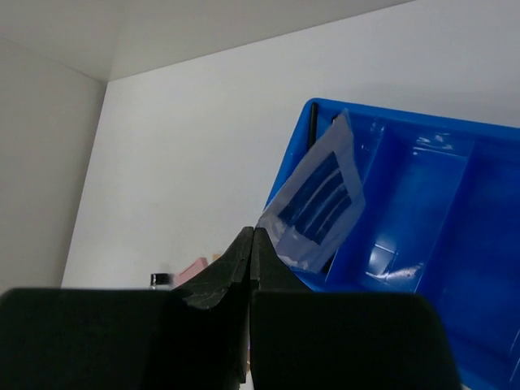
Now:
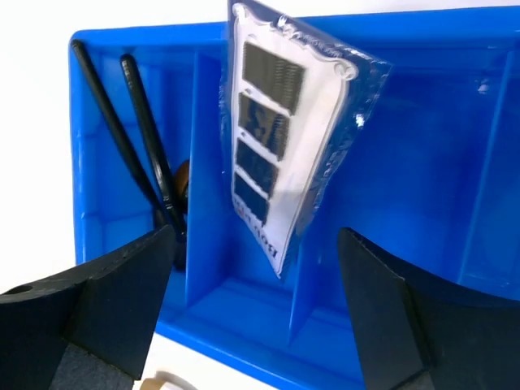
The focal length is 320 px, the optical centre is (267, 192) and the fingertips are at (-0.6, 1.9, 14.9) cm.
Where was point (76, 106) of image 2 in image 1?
[296, 138]
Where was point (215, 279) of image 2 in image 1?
[343, 280]
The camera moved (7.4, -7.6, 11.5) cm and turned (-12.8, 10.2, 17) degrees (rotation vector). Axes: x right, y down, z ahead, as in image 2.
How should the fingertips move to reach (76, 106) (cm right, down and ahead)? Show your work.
In image 1: (296, 138)
Lens distortion: small
With the camera's turn undone = (296, 138) rotated by (12.8, -10.2, -17) degrees = (210, 63)
Parallax in x = 210 - 76 = 134 px
Pixels from centre = 210 - 267 = -57 px
Depth = (focal length × move right - pixels from centre × move ahead) / parallax = (320 × 7.4 - (-57) × 11.5) / 134 = (2368 - (-655.5)) / 134 = 3023.5 / 134 = 22.6 cm
Right of the camera = (x - centre x) × depth / focal length = (76 - 267) × 22.6 / 320 = -13.5 cm
Down from the camera = (y - centre y) × depth / focal length = (106 - 192) × 22.6 / 320 = -6.1 cm
From the fingertips = (right, down, depth) - fingertips = (-13.5, -6.1, 22.6) - (-0.6, 1.9, 14.9) = (-12.9, -8.0, 7.7) cm
Is that point where the fingertips would close? no
